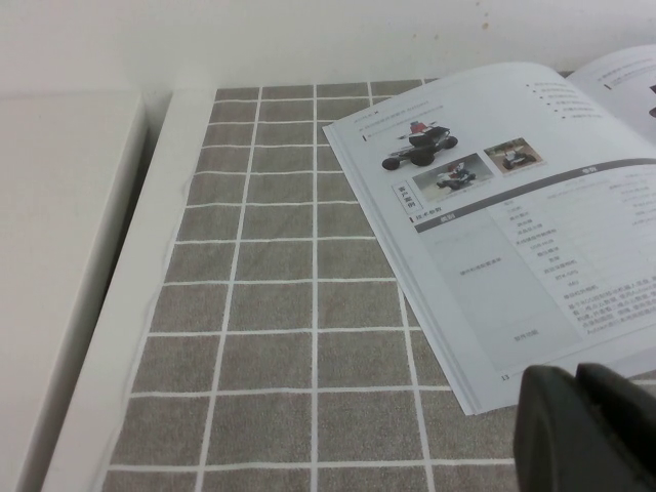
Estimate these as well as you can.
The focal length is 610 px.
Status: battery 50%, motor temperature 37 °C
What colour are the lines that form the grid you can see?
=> The grid lines are white.
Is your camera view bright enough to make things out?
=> Yes, the scene is evenly and brightly lit.
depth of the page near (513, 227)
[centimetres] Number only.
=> 36.3
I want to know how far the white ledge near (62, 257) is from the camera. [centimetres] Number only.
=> 38.3
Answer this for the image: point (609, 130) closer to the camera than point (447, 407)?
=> no
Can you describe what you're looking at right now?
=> I see an open book or magazine with Chinese text and vehicle pictures lying on a grey surface with a grid, with a dark gripper part at the lower right.
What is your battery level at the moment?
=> 50%
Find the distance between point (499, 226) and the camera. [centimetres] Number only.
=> 36.6
